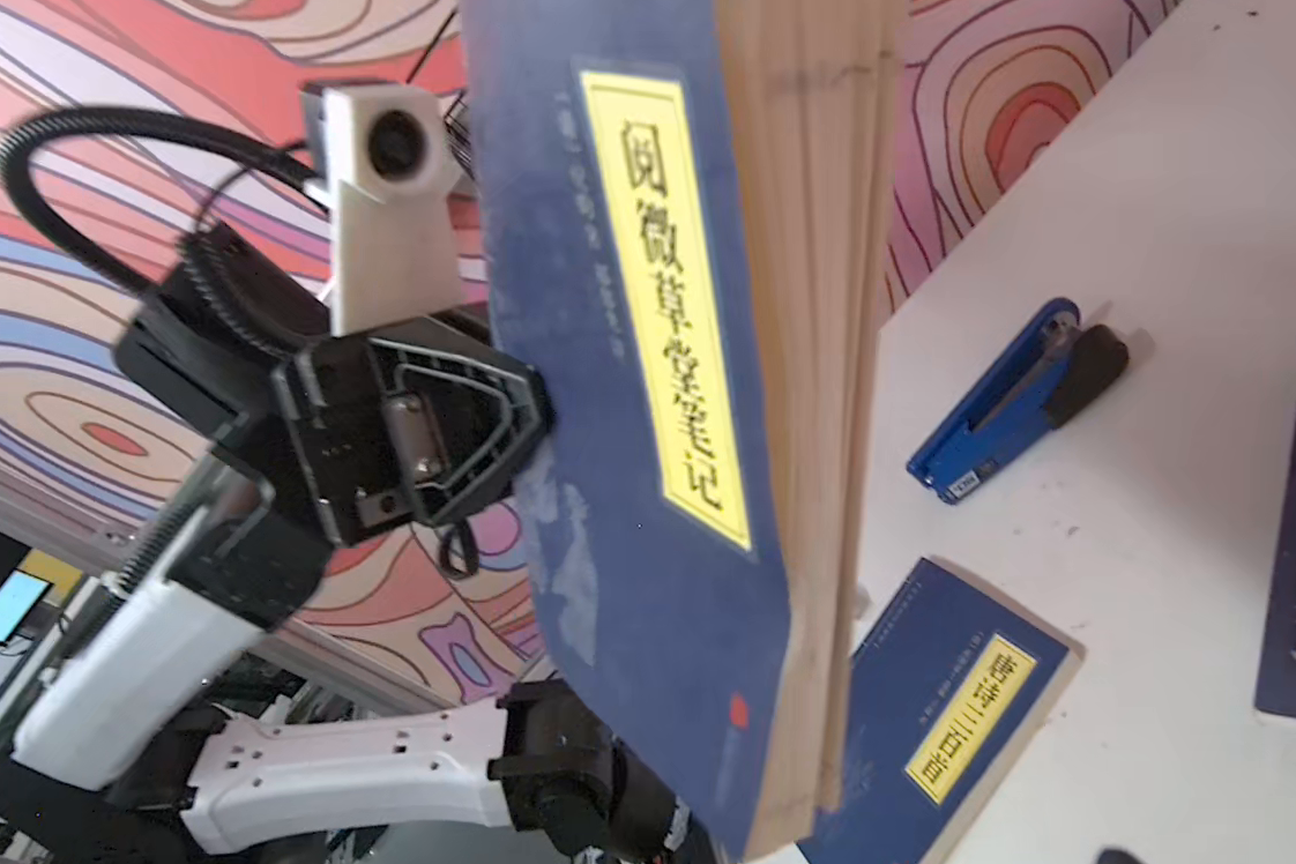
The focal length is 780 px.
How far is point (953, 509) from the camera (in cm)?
54.8
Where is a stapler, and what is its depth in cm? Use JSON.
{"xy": [1007, 414], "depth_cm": 52.3}
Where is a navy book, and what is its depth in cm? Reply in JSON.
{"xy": [656, 363], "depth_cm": 17.5}
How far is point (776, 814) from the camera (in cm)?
19.4
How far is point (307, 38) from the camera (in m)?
0.584
